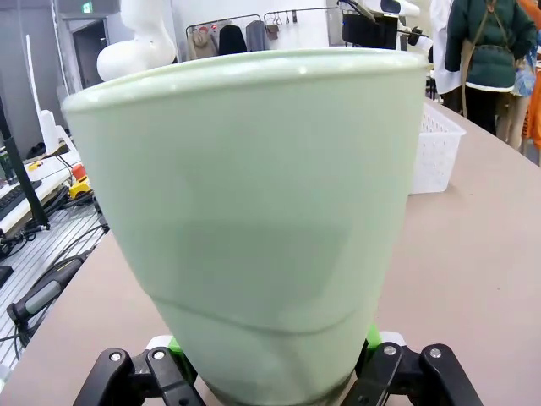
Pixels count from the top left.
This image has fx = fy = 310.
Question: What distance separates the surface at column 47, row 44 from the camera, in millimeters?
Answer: I'd say 2420 millimeters.

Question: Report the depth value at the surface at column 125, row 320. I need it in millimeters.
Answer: About 205 millimeters.

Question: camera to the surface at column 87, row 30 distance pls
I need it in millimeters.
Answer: I'd estimate 3443 millimeters.

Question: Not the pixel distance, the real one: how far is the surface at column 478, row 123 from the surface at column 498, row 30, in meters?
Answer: Around 0.578 meters.

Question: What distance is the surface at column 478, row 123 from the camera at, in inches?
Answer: Maybe 57.3 inches.

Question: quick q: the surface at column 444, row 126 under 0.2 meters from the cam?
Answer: no

